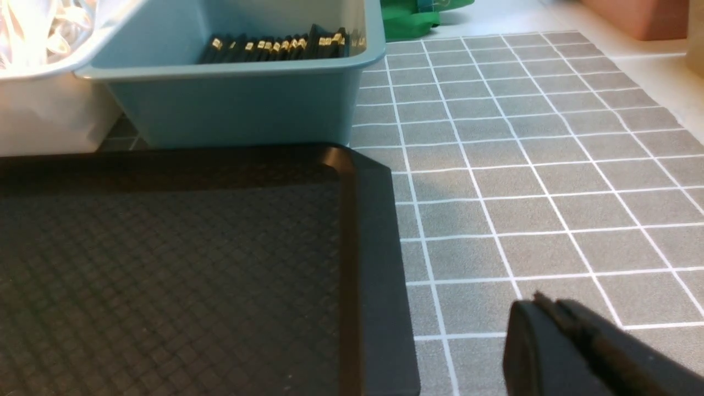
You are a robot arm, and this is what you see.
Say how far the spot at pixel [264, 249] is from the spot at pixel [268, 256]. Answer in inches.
0.3 inches
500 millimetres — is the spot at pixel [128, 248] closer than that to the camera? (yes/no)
yes
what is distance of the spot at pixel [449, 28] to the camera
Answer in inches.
26.2 inches
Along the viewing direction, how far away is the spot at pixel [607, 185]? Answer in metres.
0.396 metres
